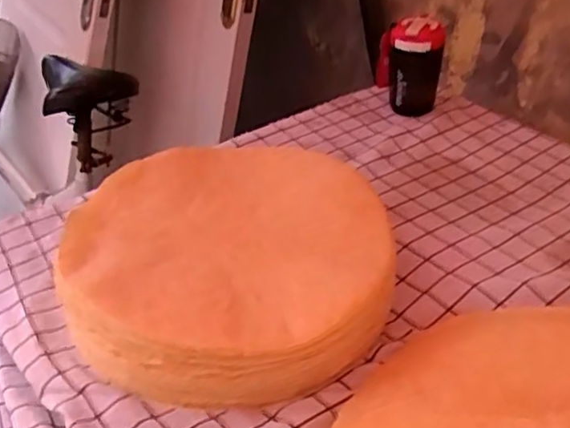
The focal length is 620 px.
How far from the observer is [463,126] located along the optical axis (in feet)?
3.279

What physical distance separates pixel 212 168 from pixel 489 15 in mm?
650

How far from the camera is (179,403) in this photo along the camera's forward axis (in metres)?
0.587

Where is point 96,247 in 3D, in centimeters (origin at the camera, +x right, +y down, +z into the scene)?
(-20.3, 3.6, 66.6)

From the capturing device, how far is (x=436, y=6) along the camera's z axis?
47.23 inches

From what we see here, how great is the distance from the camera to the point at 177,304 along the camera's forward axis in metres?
0.586

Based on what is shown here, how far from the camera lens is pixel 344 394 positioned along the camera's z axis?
591mm

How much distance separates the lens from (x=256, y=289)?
0.616 metres

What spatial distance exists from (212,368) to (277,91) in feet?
3.784

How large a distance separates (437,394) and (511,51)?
2.602 ft

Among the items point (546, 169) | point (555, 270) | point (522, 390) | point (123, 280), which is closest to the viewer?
point (522, 390)

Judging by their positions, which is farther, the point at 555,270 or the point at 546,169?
the point at 546,169

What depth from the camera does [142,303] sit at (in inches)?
22.84

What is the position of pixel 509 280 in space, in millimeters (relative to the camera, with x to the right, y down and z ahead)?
(256, 76, 706)

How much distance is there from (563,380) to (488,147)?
489mm

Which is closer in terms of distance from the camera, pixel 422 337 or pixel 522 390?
pixel 522 390

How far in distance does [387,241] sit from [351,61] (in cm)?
94.2

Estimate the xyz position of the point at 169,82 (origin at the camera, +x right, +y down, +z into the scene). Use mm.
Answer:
(-274, -313, 1462)

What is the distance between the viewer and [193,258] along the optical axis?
0.654 metres

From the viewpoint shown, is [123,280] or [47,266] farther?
[47,266]

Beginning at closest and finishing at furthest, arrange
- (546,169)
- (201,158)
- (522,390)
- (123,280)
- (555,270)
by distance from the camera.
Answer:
(522,390)
(123,280)
(555,270)
(201,158)
(546,169)

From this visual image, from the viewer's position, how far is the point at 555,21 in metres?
1.011

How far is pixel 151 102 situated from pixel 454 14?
741mm
